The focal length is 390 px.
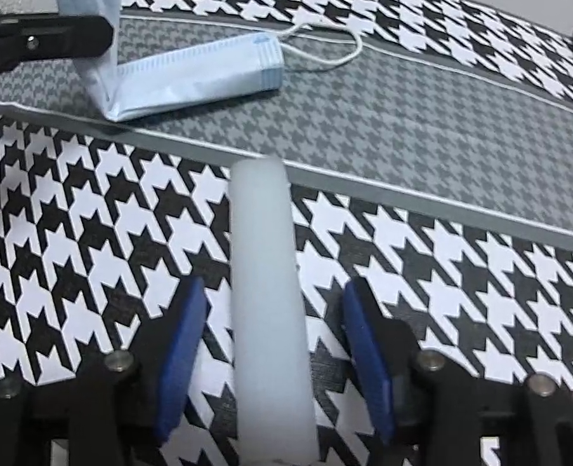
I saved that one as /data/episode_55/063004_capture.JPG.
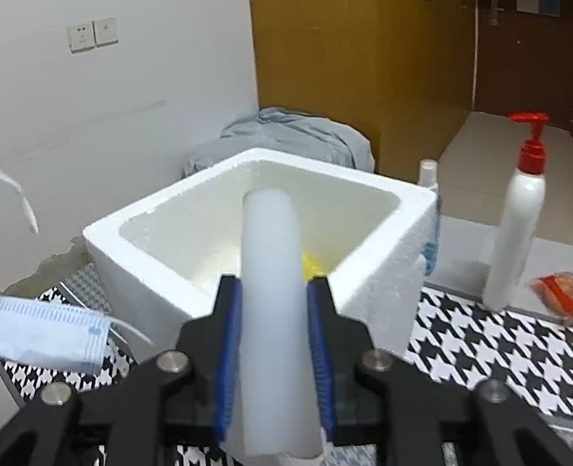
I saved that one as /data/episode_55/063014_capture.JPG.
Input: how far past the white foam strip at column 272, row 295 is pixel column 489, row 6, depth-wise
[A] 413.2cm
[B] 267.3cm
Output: [B] 267.3cm
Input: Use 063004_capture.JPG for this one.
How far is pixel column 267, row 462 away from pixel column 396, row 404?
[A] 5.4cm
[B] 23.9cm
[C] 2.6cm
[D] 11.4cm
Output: [A] 5.4cm
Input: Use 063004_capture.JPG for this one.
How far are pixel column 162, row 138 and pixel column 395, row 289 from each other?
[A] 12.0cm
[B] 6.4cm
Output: [A] 12.0cm
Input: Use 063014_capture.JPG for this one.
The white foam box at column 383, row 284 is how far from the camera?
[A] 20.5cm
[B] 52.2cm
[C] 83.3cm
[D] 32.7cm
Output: [A] 20.5cm
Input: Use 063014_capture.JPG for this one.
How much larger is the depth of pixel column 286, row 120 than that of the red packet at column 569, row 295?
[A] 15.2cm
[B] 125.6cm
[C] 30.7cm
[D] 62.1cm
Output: [B] 125.6cm
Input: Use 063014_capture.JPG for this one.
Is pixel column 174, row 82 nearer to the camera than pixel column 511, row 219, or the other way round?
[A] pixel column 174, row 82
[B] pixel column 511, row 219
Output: [B] pixel column 511, row 219
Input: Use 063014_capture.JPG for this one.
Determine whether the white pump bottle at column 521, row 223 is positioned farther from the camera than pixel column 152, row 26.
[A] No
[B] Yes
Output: [A] No
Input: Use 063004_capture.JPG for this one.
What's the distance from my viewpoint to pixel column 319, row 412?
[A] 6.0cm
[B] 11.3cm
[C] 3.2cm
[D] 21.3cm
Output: [B] 11.3cm
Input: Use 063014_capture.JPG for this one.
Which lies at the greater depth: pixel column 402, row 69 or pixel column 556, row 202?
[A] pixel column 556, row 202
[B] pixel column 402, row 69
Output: [A] pixel column 556, row 202
